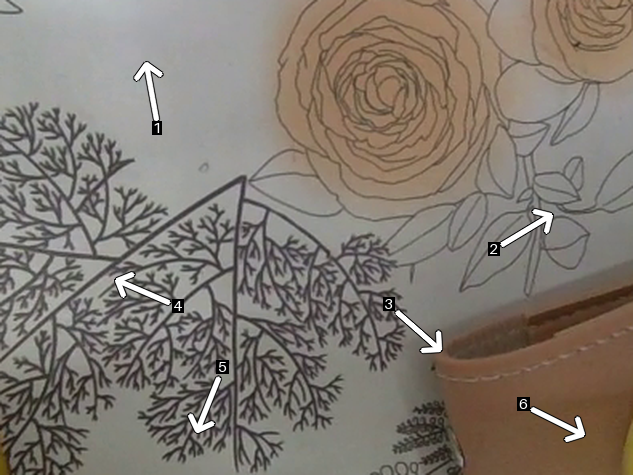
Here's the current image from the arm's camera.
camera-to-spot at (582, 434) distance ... 100 millimetres
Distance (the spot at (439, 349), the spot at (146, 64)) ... 67 millimetres
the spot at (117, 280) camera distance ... 98 millimetres
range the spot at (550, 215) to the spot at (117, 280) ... 75 millimetres
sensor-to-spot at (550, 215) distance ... 112 millimetres
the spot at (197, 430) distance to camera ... 102 millimetres
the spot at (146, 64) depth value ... 96 millimetres
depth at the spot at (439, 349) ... 108 millimetres
